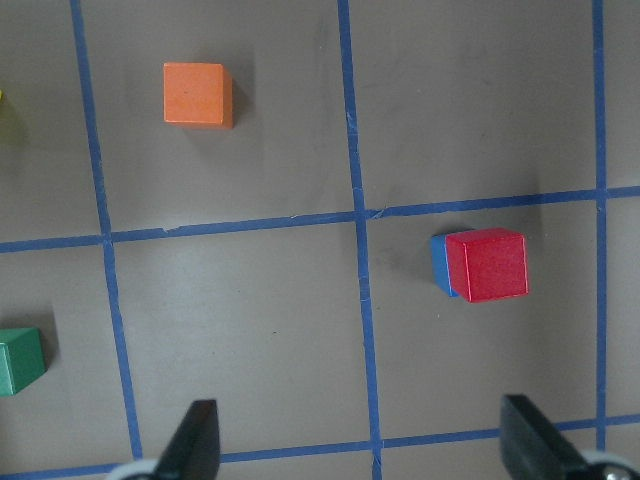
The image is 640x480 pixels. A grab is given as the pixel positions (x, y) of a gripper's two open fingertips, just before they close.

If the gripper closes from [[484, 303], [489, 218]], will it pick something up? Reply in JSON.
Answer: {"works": true}

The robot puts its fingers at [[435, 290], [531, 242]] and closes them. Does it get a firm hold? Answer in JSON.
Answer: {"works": true}

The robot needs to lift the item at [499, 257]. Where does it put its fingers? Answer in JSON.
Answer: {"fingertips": [[429, 265], [532, 263]]}

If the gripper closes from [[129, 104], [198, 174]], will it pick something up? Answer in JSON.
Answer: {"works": false, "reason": "misses"}

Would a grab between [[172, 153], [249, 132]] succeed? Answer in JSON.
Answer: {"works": false, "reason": "slips"}

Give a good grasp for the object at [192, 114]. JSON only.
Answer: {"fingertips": [[162, 99], [242, 100]]}

